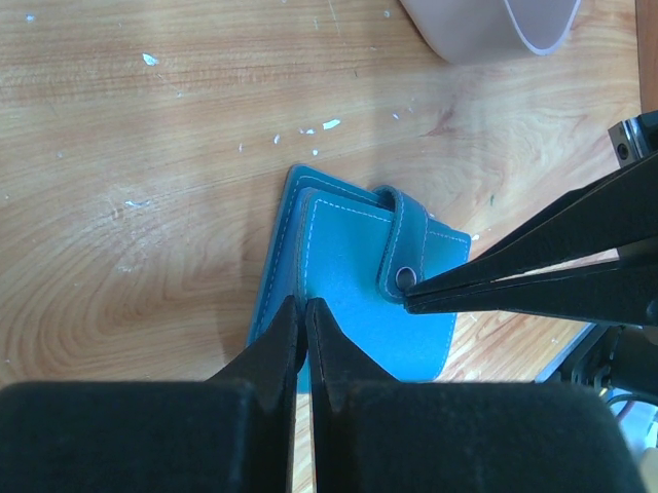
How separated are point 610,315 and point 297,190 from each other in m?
0.100

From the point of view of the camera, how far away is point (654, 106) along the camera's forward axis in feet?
1.394

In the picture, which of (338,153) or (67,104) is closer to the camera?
(67,104)

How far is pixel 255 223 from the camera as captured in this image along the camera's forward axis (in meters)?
0.151

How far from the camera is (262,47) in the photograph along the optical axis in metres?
0.144

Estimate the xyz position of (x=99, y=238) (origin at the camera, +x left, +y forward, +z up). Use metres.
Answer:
(0.062, 0.117, 0.002)

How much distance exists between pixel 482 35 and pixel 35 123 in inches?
6.17

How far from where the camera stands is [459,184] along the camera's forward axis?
23.4 centimetres

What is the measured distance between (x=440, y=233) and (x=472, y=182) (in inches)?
2.74

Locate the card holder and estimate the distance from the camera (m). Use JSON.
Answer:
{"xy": [349, 257], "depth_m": 0.156}

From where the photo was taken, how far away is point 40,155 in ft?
0.345

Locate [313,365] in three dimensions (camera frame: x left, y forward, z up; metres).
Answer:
(0.003, 0.091, -0.024)

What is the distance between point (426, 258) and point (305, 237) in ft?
0.209

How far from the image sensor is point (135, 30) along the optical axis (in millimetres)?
116

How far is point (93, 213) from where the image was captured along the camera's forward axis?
11.5 cm

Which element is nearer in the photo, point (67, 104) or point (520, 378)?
point (67, 104)

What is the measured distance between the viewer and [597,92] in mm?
352
